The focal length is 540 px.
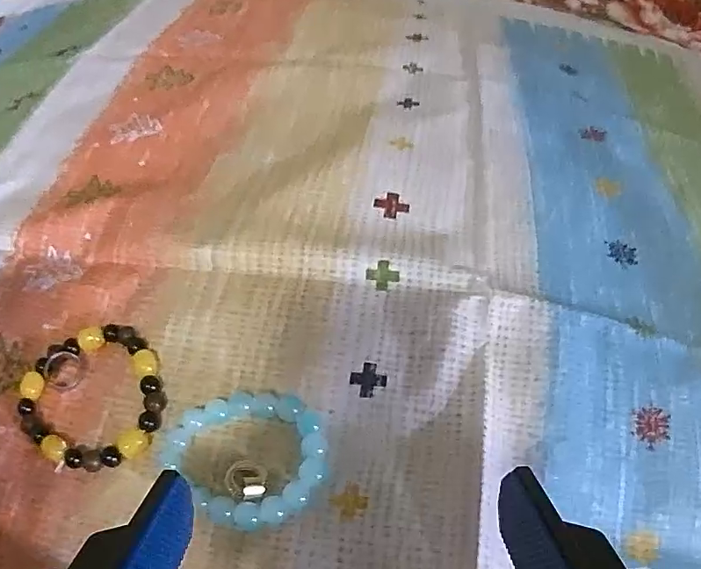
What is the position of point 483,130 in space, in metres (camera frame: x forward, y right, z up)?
(0.359, 0.091, 0.109)

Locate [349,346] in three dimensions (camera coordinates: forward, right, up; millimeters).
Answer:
(247, -1, -28)

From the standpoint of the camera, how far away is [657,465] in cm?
21.2

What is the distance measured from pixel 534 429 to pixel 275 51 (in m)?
0.361

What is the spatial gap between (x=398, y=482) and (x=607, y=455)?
9.7 centimetres

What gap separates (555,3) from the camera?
1.816 ft

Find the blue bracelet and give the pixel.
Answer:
[254,471]

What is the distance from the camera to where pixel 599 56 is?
469 mm

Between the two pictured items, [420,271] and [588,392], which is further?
[420,271]

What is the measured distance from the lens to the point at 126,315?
0.260 metres

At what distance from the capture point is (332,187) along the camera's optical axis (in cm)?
31.3

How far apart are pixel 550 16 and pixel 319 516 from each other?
56.2 centimetres

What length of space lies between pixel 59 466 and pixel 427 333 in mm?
182

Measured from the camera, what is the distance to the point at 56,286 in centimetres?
27.1

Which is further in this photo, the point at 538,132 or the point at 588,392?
the point at 538,132

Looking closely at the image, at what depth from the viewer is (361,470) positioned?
21.2 centimetres

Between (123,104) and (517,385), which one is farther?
(123,104)

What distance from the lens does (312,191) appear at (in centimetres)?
31.1
